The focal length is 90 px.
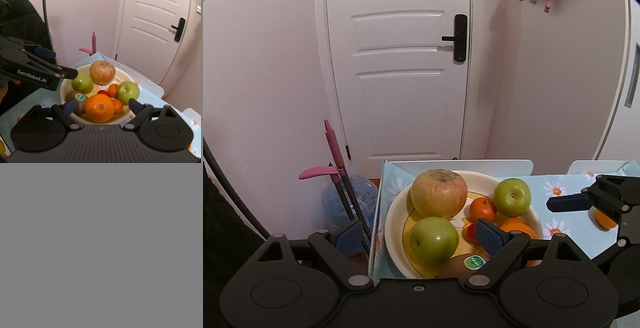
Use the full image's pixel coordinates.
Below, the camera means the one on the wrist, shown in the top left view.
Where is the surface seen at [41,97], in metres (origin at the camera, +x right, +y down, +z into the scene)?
(-0.170, 0.057, 0.222)

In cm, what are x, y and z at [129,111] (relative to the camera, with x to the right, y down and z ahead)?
(6.1, 7.4, 18.8)

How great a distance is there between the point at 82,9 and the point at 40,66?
790 millimetres

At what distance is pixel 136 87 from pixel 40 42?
20.15 inches

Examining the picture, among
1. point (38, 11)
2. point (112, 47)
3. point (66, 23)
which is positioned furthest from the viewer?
point (112, 47)

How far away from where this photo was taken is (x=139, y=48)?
1079 millimetres

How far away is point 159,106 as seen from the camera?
9.25 inches

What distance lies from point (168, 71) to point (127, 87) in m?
1.066

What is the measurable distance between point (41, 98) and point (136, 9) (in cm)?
119.2

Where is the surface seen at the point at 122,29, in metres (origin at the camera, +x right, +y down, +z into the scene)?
(0.275, -0.632, 1.093)

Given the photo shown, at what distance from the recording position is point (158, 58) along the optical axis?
3.186 ft

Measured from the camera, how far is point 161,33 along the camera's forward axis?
79.2cm

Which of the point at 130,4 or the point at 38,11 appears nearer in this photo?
the point at 38,11

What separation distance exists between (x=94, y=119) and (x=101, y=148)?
5.11 inches

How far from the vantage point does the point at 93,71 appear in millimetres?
248

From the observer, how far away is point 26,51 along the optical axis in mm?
96

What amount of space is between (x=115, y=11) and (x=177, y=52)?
86.4 centimetres

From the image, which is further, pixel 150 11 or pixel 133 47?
pixel 133 47

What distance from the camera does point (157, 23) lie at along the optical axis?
76.2 centimetres

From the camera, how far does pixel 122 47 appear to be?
4.059 ft

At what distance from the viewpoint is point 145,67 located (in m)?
1.149

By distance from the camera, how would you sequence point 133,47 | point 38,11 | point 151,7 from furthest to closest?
point 133,47, point 151,7, point 38,11

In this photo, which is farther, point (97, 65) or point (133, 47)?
point (133, 47)
